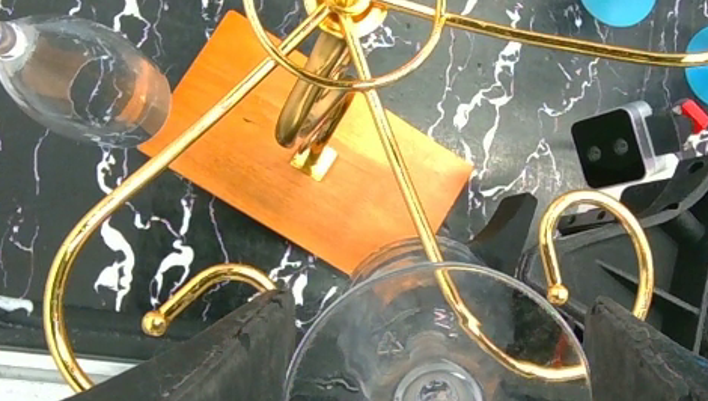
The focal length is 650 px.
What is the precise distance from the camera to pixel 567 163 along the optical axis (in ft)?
1.711

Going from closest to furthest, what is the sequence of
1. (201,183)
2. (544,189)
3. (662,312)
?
(662,312) < (201,183) < (544,189)

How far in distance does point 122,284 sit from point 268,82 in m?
0.177

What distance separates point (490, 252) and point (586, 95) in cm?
26.6

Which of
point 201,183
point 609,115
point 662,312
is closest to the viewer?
point 662,312

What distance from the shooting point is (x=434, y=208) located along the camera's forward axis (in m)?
0.487

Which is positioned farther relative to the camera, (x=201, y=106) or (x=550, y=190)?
(x=550, y=190)

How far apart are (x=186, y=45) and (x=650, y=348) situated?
18.18 inches

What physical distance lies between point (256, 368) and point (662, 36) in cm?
54.5

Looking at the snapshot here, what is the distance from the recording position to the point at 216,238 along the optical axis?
0.494 meters

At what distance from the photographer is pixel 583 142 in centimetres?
35.8

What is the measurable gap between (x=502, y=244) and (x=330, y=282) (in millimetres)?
200

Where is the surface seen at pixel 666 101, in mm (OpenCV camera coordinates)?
(269, -86, 534)

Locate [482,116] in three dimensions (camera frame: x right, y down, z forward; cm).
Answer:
(10.4, -6.7, 51.8)

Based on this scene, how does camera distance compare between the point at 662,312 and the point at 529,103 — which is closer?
the point at 662,312

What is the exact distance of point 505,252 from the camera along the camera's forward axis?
1.052 ft

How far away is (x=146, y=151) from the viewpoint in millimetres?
477

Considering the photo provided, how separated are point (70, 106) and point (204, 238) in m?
0.207

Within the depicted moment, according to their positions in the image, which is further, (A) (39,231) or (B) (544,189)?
(B) (544,189)

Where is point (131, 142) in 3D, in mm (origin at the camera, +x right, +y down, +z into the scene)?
(-120, -31, 379)

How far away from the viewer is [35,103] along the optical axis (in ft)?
0.937

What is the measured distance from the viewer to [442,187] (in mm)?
489

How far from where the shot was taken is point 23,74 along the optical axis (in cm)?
26.5
